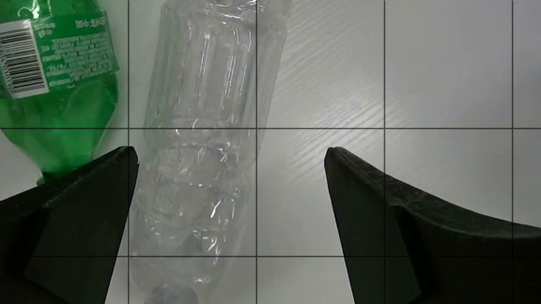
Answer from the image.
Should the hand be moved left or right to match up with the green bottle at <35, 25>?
left
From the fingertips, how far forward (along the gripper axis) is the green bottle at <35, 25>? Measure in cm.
4.2 centimeters
